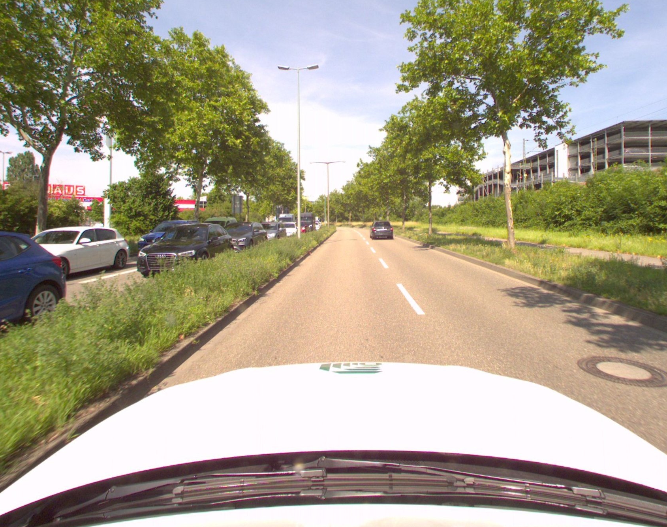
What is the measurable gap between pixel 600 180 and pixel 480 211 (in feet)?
75.3

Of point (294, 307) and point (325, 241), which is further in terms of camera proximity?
point (325, 241)

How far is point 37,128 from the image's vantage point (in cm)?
1631

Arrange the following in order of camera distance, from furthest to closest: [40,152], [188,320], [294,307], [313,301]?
[40,152]
[313,301]
[294,307]
[188,320]

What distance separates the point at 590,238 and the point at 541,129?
10074 mm

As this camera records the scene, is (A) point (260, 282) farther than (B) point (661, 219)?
No

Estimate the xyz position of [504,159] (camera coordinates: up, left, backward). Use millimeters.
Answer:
(3987, -6649, -14254)

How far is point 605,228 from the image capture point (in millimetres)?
23466

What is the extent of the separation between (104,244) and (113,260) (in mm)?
664

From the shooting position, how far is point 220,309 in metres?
5.95

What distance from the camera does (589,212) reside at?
27.1m

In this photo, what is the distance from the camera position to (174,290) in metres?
6.43

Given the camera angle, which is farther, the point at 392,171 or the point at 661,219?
the point at 392,171

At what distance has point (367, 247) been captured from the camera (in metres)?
21.5

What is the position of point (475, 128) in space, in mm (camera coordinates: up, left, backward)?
(5992, -6415, -16490)

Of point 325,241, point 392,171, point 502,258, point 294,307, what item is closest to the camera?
point 294,307

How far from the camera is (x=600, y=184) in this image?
29747 millimetres

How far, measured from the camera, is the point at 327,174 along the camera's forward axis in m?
55.4

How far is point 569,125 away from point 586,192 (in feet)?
57.9

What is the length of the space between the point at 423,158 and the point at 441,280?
17.7m

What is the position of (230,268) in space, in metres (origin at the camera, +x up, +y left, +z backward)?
(-0.07, 1.96, -7.46)

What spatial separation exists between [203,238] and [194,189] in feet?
73.5

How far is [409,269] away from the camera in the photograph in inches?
471
